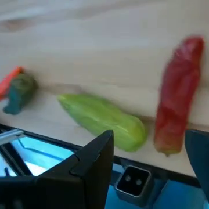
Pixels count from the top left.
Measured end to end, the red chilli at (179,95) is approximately 0.122 metres.
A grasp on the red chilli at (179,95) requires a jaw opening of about 0.031 metres.
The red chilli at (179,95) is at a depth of 0.166 metres.
